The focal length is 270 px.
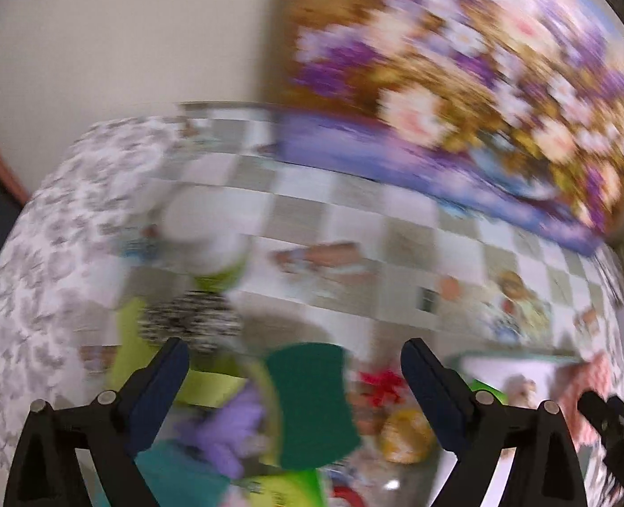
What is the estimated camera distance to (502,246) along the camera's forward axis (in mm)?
301

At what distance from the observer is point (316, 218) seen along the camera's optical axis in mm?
302

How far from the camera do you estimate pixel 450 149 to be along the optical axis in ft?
0.920

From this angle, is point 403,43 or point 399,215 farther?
point 399,215

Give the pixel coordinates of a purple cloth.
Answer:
[228, 427]

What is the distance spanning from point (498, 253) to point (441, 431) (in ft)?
1.005

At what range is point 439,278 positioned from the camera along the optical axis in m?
0.274

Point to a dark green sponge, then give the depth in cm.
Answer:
[317,409], 17.1 cm

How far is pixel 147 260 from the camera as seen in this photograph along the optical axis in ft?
0.874

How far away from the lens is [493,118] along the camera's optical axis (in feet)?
0.780

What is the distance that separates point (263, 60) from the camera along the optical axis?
32.2 centimetres

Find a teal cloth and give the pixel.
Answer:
(179, 484)

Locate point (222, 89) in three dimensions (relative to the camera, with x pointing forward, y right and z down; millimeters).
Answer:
(368, -139, -267)

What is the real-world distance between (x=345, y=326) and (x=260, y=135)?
0.926 ft

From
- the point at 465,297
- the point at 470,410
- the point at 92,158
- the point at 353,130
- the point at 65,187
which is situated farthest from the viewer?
the point at 92,158

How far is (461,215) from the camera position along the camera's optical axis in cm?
31.9

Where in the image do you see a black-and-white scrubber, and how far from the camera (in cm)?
[192,315], 21.2 cm

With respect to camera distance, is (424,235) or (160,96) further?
(160,96)

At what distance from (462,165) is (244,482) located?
39.9 cm

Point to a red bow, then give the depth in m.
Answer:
(384, 382), 0.206 m

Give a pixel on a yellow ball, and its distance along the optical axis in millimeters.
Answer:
[406,435], 185 millimeters

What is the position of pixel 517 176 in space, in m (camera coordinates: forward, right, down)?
(0.274, 0.272, -0.103)

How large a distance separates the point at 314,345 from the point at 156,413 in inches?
5.61
